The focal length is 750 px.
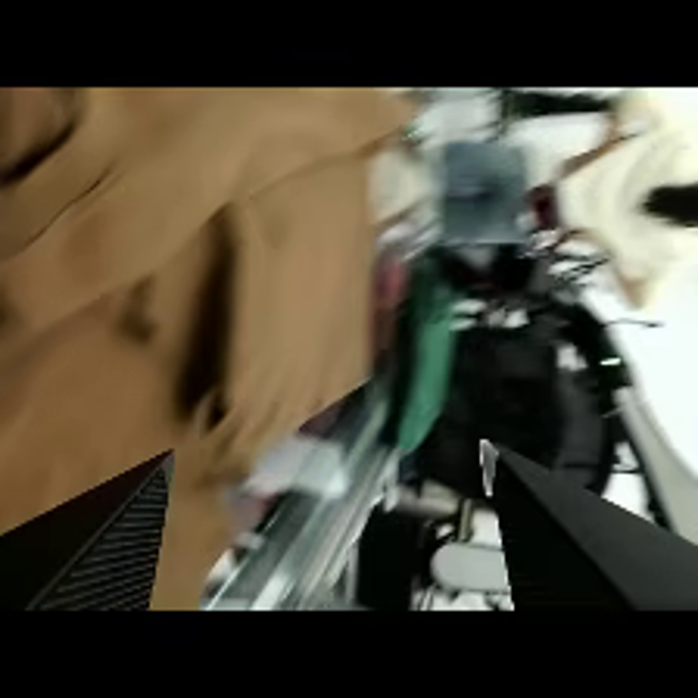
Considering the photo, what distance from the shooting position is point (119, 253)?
0.336 m

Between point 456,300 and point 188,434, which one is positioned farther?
point 456,300

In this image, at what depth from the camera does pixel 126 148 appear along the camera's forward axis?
0.334 meters

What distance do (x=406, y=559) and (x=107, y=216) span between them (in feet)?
2.082

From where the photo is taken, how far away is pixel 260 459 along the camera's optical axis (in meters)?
0.566

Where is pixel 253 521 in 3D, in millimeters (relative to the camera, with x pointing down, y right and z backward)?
(128, -57, -593)

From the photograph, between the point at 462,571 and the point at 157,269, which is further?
the point at 462,571

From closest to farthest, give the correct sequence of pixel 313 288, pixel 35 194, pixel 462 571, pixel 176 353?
pixel 35 194
pixel 176 353
pixel 313 288
pixel 462 571

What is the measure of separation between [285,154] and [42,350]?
253mm

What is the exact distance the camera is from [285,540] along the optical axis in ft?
2.182

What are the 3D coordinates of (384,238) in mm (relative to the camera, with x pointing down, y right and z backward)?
(-136, 65, -826)

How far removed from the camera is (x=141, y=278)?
366 mm

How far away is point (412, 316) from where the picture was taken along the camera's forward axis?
98.1 centimetres

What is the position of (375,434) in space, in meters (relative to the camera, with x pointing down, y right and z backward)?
(0.097, 0.065, -0.982)

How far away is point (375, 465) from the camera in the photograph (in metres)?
1.004

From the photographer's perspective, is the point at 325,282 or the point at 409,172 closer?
the point at 325,282

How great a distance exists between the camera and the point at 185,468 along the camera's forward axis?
17.58 inches

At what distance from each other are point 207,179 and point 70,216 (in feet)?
0.368

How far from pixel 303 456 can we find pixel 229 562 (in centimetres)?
15.6

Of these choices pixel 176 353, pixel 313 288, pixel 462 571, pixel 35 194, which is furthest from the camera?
pixel 462 571

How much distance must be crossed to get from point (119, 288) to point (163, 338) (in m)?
0.054

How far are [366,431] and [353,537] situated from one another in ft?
0.435

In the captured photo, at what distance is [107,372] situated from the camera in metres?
0.352
